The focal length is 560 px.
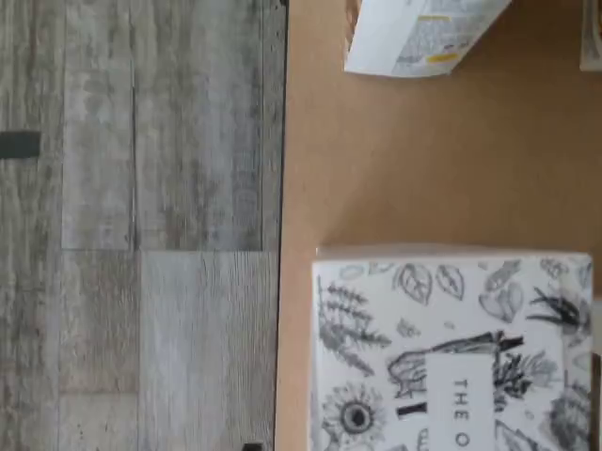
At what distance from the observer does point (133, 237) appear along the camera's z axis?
15.17 inches

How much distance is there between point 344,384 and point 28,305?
324mm

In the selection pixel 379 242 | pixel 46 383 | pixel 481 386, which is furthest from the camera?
pixel 46 383

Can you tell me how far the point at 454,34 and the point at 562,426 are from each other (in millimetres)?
172

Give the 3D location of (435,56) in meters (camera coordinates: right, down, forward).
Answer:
(0.061, -0.086, 0.273)

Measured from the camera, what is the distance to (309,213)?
311mm

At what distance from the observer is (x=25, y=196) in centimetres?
38.5

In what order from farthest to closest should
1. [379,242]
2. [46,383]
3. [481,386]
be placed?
[46,383]
[379,242]
[481,386]

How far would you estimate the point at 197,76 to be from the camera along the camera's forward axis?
38.7cm

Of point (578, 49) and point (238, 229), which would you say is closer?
point (578, 49)

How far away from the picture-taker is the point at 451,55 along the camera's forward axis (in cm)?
27.4

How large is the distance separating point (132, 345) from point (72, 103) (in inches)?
6.62

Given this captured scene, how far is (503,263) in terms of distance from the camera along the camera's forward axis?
0.13 meters

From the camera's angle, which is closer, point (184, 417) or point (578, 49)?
point (578, 49)

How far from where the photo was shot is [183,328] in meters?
0.39

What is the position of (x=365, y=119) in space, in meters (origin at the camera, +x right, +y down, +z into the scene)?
(0.031, -0.064, 0.311)

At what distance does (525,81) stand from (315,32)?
4.62 inches

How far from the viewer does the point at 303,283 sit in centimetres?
31.0

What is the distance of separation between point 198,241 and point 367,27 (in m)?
0.20

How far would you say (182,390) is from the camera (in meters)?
0.39

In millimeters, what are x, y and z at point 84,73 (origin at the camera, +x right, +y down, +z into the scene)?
(-152, -110, 387)

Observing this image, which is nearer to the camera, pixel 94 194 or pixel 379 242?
pixel 379 242

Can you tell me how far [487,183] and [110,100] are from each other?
0.828 ft
